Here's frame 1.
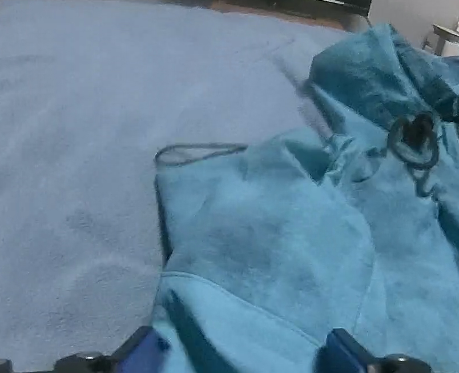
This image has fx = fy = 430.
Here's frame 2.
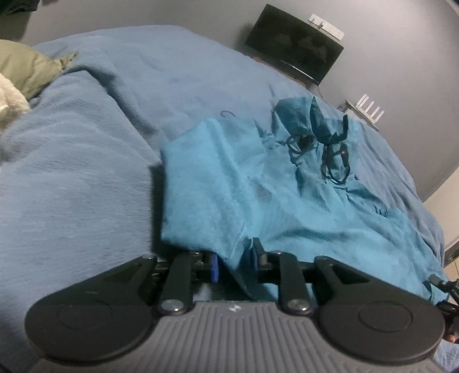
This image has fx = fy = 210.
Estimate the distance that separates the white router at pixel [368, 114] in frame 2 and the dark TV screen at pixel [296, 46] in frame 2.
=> ~96.2 cm
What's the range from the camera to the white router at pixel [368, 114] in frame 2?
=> Around 172.3 cm.
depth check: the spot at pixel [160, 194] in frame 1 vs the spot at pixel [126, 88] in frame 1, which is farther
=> The farther one is the spot at pixel [126, 88] in frame 1.
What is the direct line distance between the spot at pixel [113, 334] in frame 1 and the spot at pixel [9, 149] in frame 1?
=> Looks like 19.0 cm.
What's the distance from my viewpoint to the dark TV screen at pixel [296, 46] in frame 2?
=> The depth is 149.2 cm.
